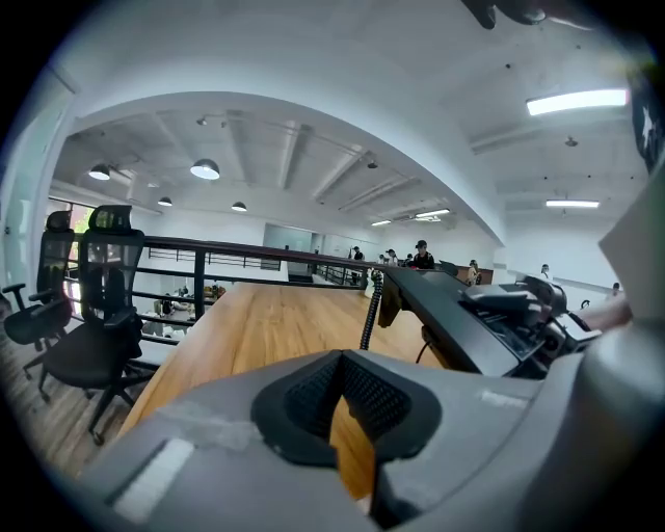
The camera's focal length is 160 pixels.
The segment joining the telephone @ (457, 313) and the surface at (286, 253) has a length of 104 cm.
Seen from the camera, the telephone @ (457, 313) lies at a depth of 13 cm.
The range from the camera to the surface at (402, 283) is 19 cm.
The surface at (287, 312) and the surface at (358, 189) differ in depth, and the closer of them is the surface at (287, 312).
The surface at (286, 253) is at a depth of 105 cm.
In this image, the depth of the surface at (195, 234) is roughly 456 cm.
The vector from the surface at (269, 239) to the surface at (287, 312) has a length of 588 cm.
